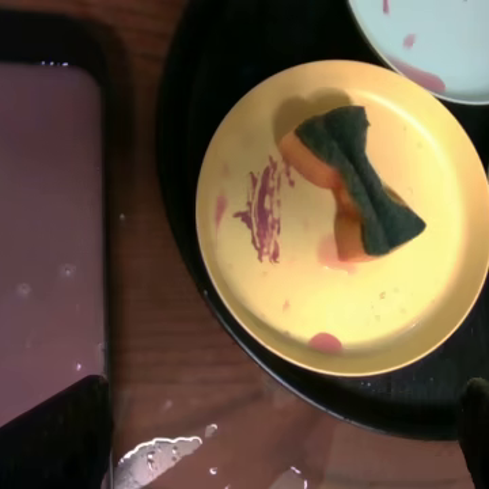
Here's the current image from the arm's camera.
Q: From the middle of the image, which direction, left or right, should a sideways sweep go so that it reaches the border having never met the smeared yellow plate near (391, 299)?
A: Left.
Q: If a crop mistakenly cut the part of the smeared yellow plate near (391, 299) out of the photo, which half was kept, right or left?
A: Left.
